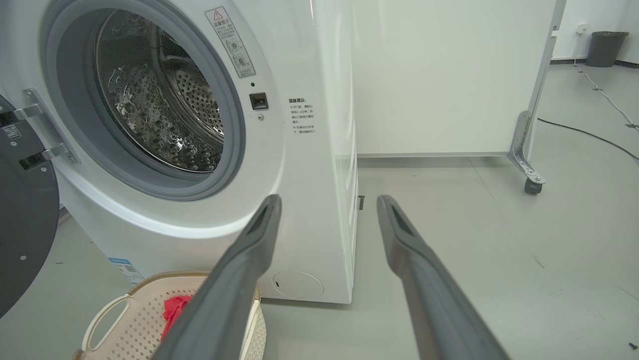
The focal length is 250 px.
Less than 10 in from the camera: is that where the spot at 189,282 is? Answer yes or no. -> no
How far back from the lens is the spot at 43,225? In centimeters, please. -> 38.5 cm.
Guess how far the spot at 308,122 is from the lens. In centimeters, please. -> Maybe 30.8 cm.
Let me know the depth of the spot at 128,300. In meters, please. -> Around 0.467 m.
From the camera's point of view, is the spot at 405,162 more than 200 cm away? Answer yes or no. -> no
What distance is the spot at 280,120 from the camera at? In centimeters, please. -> I'd say 32.8 cm.
